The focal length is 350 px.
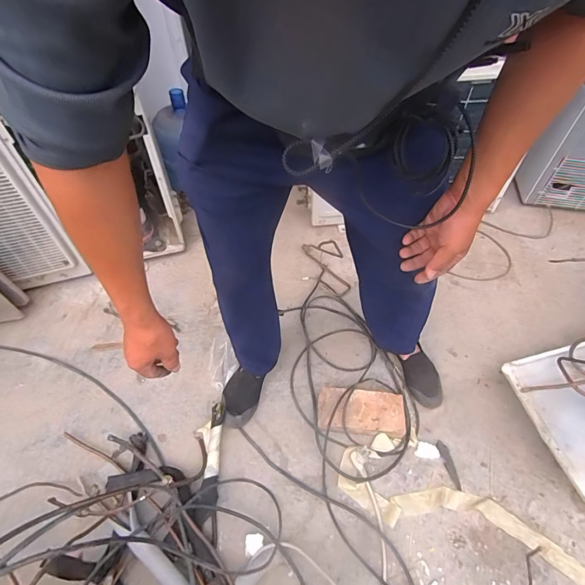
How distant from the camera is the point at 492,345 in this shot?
1200 mm

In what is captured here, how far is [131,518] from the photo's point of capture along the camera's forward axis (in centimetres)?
83.4

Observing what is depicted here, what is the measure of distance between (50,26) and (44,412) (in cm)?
116.8

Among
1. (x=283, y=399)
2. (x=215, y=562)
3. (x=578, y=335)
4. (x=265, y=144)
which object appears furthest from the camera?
(x=578, y=335)

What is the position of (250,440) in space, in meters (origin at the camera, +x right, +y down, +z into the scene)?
(-0.120, 0.420, 1.000)

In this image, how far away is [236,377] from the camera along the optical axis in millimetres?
1085

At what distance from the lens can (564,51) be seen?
15.30 inches

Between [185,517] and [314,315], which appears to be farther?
[314,315]

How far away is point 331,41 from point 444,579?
3.486 ft

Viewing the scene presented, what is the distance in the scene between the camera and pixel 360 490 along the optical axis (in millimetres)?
917

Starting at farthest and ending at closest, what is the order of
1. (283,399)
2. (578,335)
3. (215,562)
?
1. (578,335)
2. (283,399)
3. (215,562)

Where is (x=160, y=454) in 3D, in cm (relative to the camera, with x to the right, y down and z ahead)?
(-36.1, 44.6, 97.0)

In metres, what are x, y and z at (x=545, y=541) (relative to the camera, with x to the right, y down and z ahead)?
(0.625, 0.614, 0.872)

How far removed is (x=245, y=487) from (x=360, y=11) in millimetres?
1002

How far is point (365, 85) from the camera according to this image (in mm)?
261

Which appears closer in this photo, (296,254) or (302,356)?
(302,356)

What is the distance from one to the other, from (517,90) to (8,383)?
1469mm

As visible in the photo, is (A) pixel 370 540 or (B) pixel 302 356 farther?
(B) pixel 302 356

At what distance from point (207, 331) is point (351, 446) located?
0.605 m

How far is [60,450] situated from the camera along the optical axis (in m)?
0.997

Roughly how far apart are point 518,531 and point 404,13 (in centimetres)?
111.4

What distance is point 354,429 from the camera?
38.77 inches

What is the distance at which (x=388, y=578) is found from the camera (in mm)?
813
